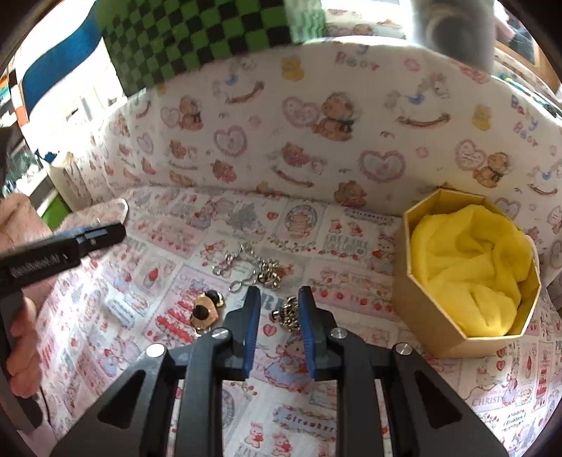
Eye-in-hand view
> Check if pixel (446, 186) is closer to camera than pixel (322, 61).
A) Yes
B) No
B)
> Check if pixel (213, 94) is closer to camera than pixel (131, 129).
A) No
B) Yes
B)
> Check if pixel (132, 244) is closer to camera than pixel (424, 373).
A) Yes
B) No
B)
> How far is pixel (123, 301) from where the picture was taken?
A) 4 in
B) 6 in
B)
> Taking depth into account, what's the distance between pixel (131, 129) and pixel (322, 61)?
A) 9 in
B) 4 in
C) 2 in
D) 1 in
A)
> Could you work out the distance between pixel (213, 94) and pixel (446, 186)?
A) 8 in
B) 31 in
C) 20 in
D) 12 in
A)
